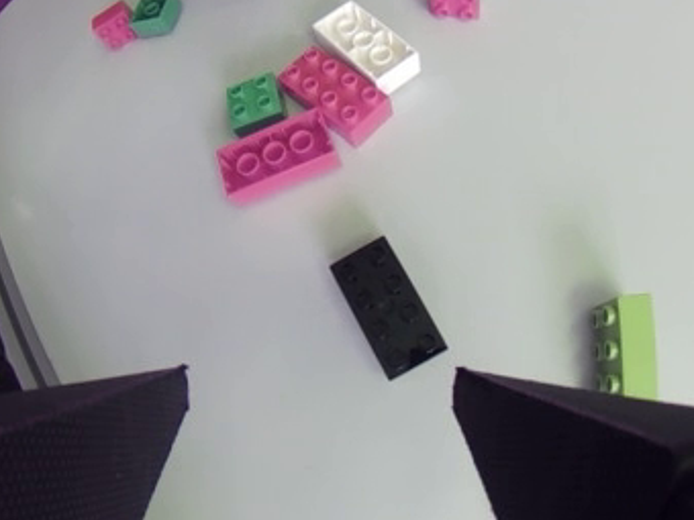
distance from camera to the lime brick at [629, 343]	0.180 m
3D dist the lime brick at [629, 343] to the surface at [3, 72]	0.579 m
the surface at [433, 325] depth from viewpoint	0.213 m
